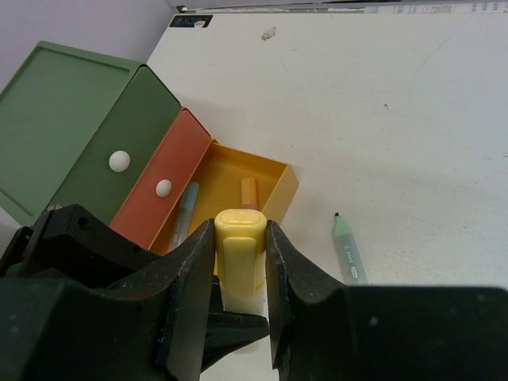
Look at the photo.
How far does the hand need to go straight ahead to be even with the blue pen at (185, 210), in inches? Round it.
Still 8 inches.

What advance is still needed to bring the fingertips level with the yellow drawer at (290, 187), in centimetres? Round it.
Estimated 18 centimetres.

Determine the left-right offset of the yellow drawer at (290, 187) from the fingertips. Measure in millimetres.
Close to 53 millimetres right.

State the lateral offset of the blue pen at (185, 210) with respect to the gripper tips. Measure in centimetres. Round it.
From here, 10 centimetres left.

